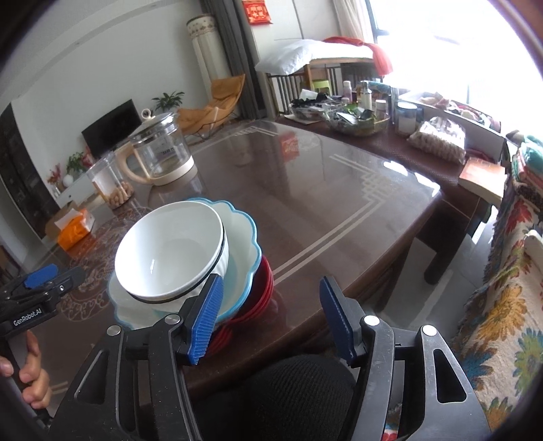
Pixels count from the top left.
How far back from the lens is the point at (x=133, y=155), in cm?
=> The point at (x=133, y=155) lies at roughly 51.3 cm from the camera.
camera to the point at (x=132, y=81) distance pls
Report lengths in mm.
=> From the viewpoint of this photo, the point at (x=132, y=81) is 1873 mm away.
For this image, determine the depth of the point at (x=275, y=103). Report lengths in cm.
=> In this image, the depth of the point at (x=275, y=103) is roughly 222.4 cm.
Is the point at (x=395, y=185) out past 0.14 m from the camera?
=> Yes.
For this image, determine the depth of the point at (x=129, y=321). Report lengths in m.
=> The z-distance from the camera to the point at (x=129, y=321) is 0.148 m.
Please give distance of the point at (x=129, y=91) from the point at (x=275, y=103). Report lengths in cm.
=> Measured in 3D, the distance from the point at (x=129, y=91) to the point at (x=275, y=103) is 200.4 cm.
